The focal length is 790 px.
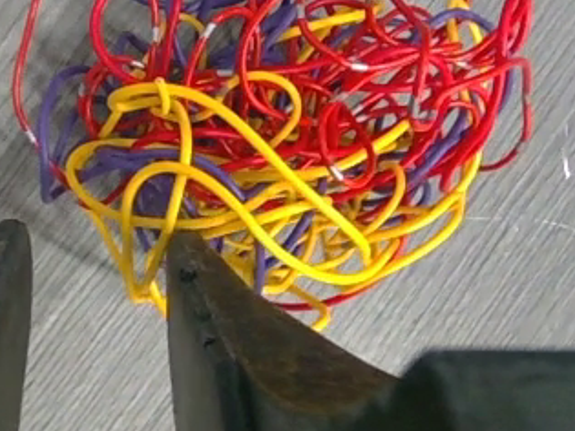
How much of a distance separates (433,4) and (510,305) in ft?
0.335

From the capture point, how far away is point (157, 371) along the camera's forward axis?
8.20 inches

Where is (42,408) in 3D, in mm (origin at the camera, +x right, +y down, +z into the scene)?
(-60, 48, 192)

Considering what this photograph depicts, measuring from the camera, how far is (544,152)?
0.265 metres

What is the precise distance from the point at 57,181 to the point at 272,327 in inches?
3.81

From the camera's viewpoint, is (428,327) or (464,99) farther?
(428,327)

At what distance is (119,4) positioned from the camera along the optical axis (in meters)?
0.176

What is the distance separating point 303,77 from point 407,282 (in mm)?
90

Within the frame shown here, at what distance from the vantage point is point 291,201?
0.170 m

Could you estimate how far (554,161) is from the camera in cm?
26.8

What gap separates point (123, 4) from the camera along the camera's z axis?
17.7cm

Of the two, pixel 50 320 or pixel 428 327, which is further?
pixel 428 327

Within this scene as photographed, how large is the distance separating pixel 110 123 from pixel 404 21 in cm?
7.6

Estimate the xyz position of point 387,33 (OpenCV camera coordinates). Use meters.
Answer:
(0.022, -0.042, 0.187)

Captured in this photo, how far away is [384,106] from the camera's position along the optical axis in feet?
0.618

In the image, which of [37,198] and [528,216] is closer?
[37,198]

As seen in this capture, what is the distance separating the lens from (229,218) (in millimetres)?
160

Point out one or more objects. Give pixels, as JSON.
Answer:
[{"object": "cables", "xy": [285, 130]}]
